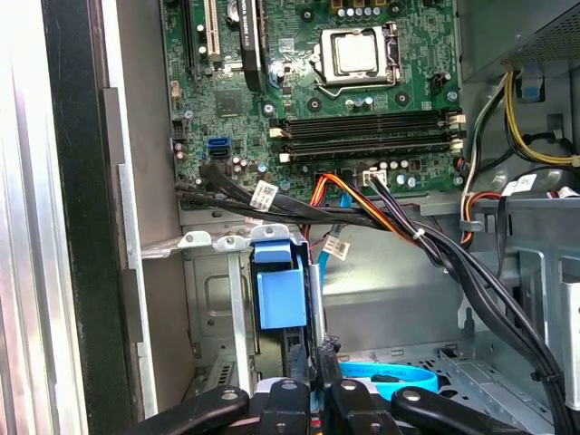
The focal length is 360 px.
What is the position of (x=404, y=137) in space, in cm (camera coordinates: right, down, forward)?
(9.6, -7.0, 29.8)

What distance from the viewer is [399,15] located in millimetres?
303

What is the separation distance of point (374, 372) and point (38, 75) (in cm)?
35.8

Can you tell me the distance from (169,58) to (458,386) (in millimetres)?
349

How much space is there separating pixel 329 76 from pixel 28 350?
35.8cm

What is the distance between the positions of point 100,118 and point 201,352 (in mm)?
234

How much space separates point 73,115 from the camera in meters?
0.142

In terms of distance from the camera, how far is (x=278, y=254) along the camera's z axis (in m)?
0.162

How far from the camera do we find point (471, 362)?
315 millimetres

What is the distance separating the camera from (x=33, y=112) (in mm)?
311

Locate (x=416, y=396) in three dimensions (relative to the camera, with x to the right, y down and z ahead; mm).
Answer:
(38, 52, 106)

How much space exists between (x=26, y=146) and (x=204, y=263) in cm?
18.7

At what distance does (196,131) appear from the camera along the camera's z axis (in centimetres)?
29.9

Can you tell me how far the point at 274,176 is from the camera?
0.988 ft

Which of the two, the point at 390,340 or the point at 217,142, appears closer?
the point at 217,142

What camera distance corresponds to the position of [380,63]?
30.0 centimetres

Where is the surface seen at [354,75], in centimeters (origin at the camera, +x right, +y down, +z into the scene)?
(5.4, -12.2, 29.9)

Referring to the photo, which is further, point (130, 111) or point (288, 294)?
point (130, 111)

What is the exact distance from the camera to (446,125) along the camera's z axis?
0.297 meters

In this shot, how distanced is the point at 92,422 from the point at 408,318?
0.265 metres

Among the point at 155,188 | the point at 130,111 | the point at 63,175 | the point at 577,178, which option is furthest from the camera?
the point at 577,178

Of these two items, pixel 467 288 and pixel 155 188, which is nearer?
pixel 467 288

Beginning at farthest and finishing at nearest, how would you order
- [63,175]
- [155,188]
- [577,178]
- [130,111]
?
1. [577,178]
2. [155,188]
3. [130,111]
4. [63,175]
